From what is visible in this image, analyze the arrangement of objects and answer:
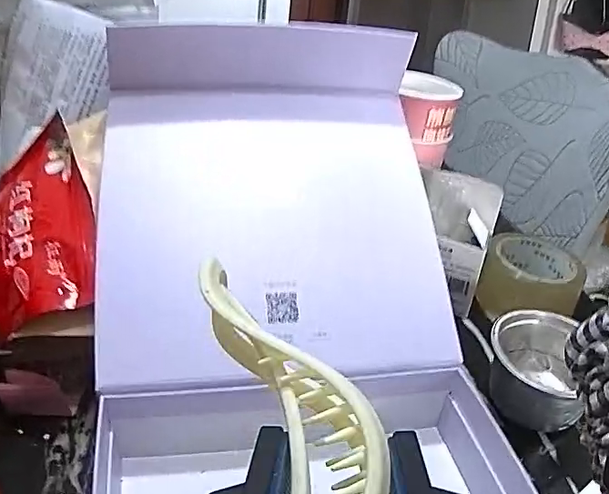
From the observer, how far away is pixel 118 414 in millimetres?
296

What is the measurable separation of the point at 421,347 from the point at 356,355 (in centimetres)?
4.2

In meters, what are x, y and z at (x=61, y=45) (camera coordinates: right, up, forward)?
(-0.207, 0.176, 0.425)

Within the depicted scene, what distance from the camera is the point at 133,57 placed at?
36.6cm

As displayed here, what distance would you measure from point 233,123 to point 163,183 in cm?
6.9

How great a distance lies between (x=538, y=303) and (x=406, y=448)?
396 mm

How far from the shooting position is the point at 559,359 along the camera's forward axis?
0.404 m

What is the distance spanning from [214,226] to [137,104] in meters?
0.114

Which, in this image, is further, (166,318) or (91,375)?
(91,375)

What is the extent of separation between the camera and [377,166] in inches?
15.36

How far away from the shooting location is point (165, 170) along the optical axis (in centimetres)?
35.7

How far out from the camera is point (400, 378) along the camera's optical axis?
1.075 ft

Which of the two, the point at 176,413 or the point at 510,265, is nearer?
the point at 176,413

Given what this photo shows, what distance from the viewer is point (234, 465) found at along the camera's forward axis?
31.9 centimetres

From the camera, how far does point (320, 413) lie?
0.118 meters

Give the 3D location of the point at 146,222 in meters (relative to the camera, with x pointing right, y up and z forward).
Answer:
(-0.098, 0.016, 0.338)

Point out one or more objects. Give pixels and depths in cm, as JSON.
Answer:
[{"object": "open lilac box", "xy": [152, 448], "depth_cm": 31.4}]

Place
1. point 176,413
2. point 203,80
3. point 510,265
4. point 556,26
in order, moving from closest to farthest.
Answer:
point 176,413, point 203,80, point 510,265, point 556,26
